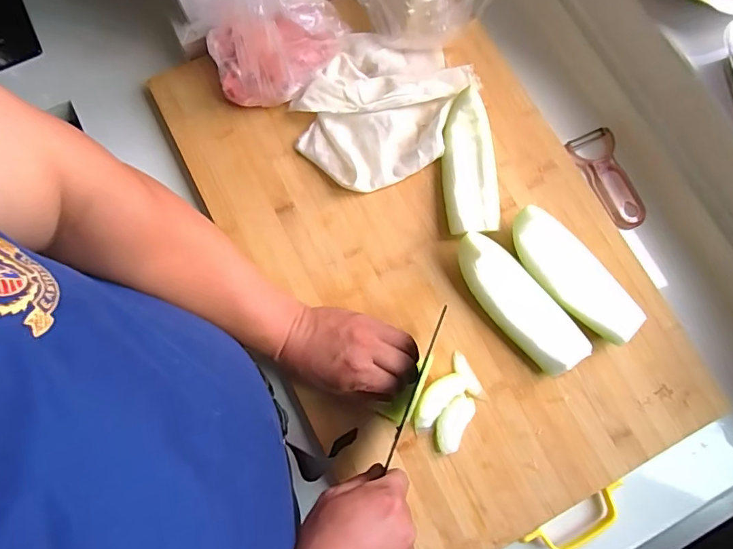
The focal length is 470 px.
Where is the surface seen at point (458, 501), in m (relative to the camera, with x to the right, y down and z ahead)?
(0.090, 0.223, 0.463)

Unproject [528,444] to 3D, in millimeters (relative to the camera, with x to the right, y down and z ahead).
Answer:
(168, 176, 486)

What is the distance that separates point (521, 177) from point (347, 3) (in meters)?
0.314

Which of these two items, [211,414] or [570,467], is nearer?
[211,414]

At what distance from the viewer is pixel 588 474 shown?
48.0cm

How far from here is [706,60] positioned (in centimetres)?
50.0

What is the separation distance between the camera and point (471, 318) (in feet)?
1.665

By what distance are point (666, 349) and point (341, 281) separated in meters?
0.358

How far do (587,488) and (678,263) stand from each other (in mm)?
342

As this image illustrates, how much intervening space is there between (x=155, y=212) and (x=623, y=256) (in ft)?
1.612

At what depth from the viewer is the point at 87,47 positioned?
0.601 m

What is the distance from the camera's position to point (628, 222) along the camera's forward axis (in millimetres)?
551

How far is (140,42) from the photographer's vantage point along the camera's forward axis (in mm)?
606

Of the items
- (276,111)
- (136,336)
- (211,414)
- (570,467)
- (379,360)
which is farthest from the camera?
(276,111)

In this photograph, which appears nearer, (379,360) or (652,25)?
(379,360)

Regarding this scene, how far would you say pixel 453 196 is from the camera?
51.0 cm

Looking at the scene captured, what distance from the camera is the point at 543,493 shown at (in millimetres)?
476

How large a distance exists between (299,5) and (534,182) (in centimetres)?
32.9

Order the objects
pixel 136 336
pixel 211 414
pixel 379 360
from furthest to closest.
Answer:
pixel 379 360
pixel 211 414
pixel 136 336

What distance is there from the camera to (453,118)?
1.733 feet

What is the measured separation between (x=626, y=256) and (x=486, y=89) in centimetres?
25.4

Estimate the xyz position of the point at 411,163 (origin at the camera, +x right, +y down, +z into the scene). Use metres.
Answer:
(0.051, -0.126, 0.527)
